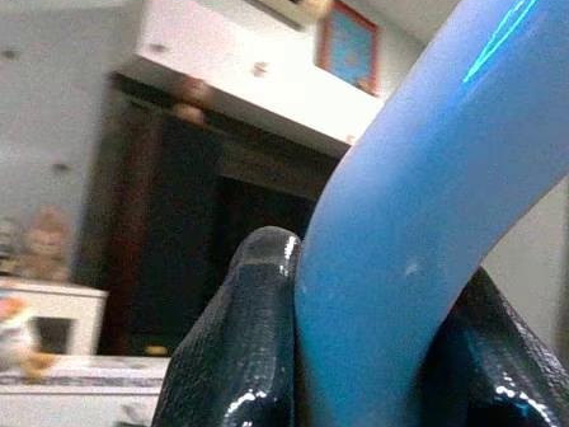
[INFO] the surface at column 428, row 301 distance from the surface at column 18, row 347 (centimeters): 71
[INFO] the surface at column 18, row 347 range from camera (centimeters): 66
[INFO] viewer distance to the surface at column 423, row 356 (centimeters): 7
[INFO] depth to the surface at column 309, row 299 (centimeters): 7
